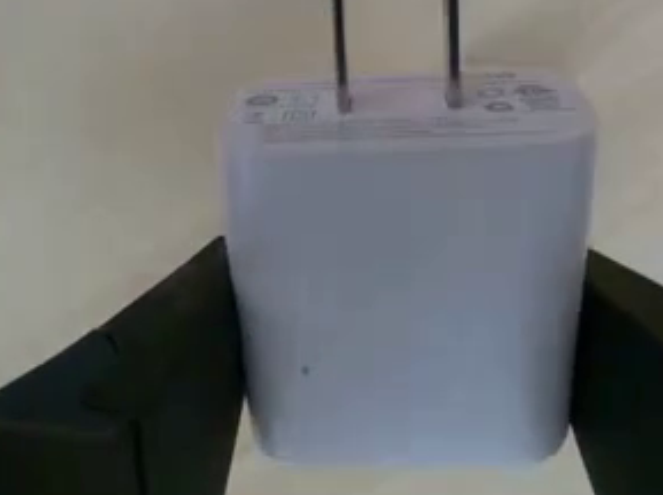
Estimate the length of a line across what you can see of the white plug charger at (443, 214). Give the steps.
Actual span ≈ 3.9 cm
Endpoints: (225, 214), (590, 214)
Span in pixels = 590 − 225 = 365 px
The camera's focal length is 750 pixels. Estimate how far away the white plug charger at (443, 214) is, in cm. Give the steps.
Depth = focal length × actual span ÷ span in pixels = 750 × 3.9 ÷ 365 = 8.0 cm
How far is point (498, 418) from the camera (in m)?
0.084
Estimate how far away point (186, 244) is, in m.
0.142
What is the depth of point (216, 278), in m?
0.088
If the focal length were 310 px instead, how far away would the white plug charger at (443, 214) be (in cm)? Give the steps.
Depth = focal length × actual span ÷ span in pixels = 310 × 3.9 ÷ 365 = 3.3 cm
